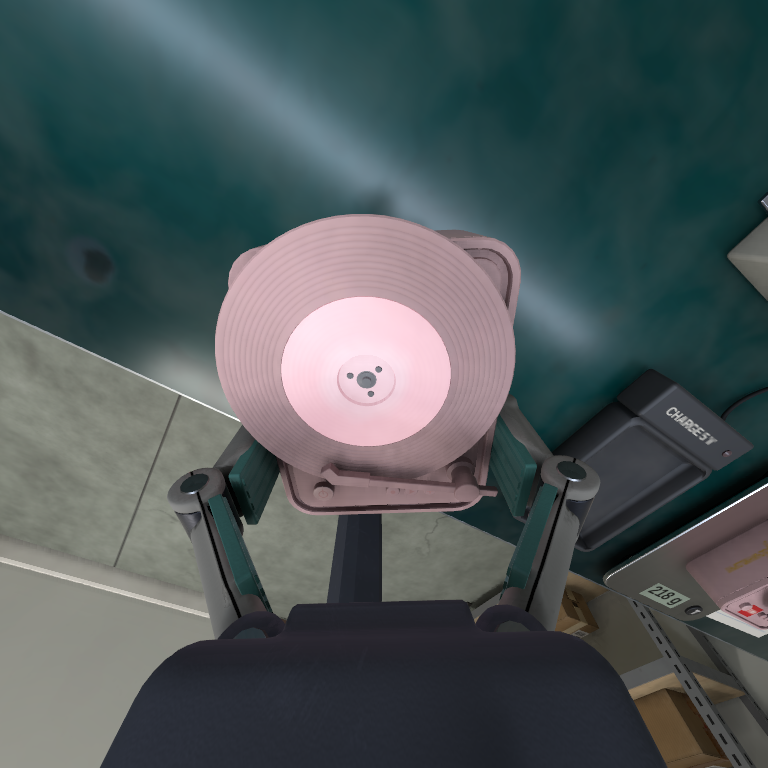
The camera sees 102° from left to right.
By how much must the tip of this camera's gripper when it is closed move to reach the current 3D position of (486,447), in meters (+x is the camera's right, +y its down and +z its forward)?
(0.040, 0.007, -0.015)

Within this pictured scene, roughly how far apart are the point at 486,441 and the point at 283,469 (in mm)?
81

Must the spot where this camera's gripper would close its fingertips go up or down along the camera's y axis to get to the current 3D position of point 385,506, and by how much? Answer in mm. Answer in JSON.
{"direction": "down", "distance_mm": 37}

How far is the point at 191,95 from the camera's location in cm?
15.2

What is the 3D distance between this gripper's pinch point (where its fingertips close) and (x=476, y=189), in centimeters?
14.1

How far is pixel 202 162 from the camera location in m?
0.165

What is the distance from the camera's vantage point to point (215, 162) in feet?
0.541

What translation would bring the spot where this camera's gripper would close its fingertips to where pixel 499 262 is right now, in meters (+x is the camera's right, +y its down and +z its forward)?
(0.034, -0.053, -0.047)

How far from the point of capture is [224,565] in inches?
2.80

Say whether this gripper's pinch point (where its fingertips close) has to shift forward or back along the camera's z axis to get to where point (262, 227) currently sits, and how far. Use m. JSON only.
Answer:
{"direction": "forward", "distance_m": 0.045}

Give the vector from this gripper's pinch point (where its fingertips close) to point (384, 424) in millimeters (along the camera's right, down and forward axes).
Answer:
(1, -4, -31)

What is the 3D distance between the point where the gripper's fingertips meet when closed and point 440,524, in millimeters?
1516

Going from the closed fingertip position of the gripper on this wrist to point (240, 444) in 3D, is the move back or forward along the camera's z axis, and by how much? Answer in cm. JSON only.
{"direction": "back", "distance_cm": 2.8}

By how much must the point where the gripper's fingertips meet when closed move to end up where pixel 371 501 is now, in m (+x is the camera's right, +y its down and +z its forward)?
(-0.005, 0.034, 0.000)

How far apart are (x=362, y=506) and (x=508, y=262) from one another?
0.112 m

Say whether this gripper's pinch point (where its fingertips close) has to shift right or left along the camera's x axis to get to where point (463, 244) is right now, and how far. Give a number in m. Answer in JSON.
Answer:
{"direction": "right", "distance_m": 0.022}

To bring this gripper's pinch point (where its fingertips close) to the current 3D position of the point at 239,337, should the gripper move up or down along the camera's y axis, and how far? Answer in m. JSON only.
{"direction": "up", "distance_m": 0.031}

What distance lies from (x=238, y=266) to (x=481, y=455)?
0.108 metres

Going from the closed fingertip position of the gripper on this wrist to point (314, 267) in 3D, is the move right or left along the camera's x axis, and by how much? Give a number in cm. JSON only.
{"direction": "left", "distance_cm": 1.7}

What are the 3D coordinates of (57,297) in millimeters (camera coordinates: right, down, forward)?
(-210, -56, 199)
